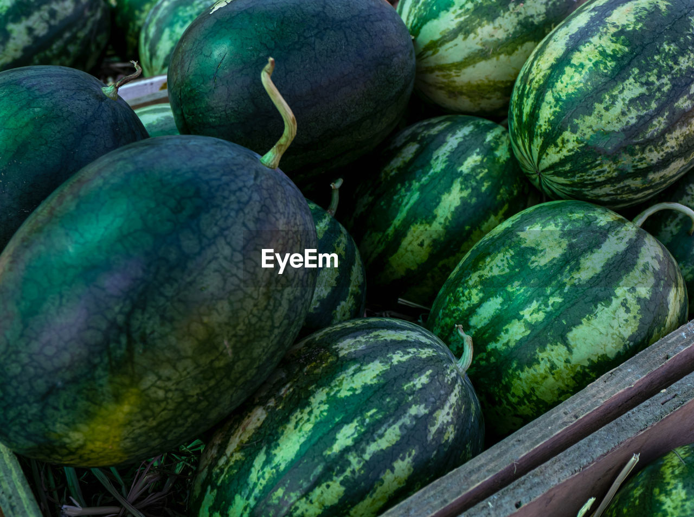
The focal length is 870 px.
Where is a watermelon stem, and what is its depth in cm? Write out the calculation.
Location: (285, 116)
Opposite edges: (271, 57), (278, 166)
Apparent span = √((278 − 271)² + (166 − 57)²) = 109 px
Physical span ≈ 8.6 cm
Distance = focal length × physical span / apparent span = 870 × 8.6 / 109 = 68.6 cm
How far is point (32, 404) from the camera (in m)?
0.63
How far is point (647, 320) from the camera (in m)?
0.80
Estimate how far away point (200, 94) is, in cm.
86.0
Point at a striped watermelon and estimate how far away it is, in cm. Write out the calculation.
Location: (556, 305)
Opposite edges: (454, 352), (660, 244)
Apparent span = √((660 − 454)² + (352 − 244)²) = 233 px
Physical span ≈ 21.9 cm
Distance = focal length × physical span / apparent span = 870 × 21.9 / 233 = 81.8 cm
